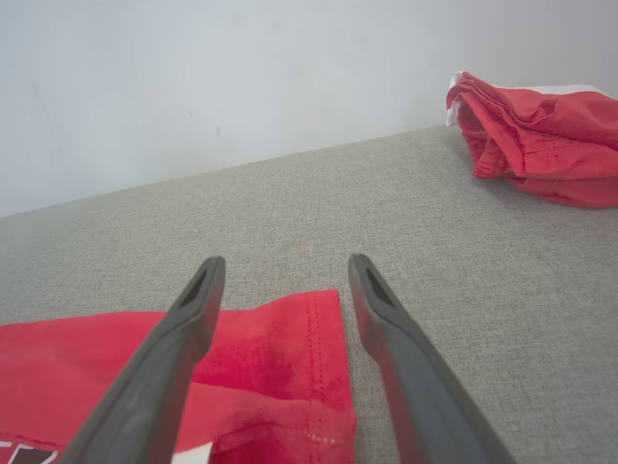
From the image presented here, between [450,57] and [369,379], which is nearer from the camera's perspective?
[369,379]

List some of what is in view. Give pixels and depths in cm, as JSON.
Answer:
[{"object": "garment", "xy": [14, 361], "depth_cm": 17.2}]

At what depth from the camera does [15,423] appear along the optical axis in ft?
0.481

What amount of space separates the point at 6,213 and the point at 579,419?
3.003ft

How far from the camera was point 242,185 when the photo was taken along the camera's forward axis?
339 mm

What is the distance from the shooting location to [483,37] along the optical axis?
1.502ft

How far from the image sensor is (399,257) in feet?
0.663

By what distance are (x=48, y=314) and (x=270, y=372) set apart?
0.613 ft

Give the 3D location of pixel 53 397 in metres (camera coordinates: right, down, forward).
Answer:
(-0.134, 0.086, 0.151)

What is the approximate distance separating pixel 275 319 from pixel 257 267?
0.171 feet

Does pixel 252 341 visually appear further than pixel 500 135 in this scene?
No

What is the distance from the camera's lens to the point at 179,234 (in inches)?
10.86

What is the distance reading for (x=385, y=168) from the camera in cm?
30.2

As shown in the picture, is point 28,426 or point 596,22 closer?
point 28,426

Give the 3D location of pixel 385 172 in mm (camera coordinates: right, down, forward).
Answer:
(69, -54, 295)

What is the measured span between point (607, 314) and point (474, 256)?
0.066 meters

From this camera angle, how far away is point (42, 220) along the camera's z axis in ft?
1.250

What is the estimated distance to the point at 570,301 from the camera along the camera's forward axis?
0.159 metres
